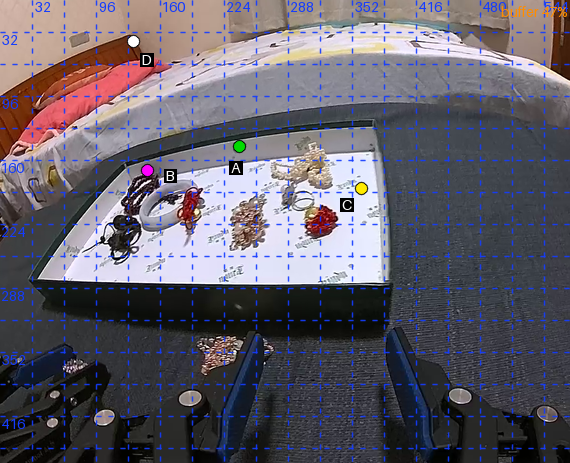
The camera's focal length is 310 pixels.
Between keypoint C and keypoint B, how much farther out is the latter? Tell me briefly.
Estimated 12.0 centimetres.
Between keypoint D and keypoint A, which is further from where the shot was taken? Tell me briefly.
I think keypoint D.
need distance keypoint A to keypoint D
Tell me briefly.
Straight line: 232.7 centimetres.
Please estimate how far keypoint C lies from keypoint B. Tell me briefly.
It's about 28.2 centimetres.
